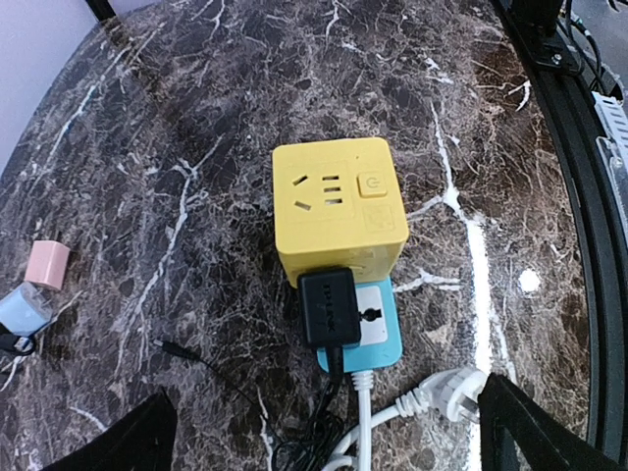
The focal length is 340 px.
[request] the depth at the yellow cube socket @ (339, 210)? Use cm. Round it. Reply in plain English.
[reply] I'd estimate 15cm.
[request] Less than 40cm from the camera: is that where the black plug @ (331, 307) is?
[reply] Yes
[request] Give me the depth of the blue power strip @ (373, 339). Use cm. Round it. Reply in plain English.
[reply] Around 18cm.
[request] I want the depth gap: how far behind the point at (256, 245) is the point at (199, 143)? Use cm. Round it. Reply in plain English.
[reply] The point at (199, 143) sits 5cm further back.
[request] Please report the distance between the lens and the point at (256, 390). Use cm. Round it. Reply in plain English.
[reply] Somewhere near 21cm.
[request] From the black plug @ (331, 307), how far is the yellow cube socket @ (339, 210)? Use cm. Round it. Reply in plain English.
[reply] ~4cm
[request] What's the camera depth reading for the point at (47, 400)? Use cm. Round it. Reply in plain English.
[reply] Its depth is about 22cm.
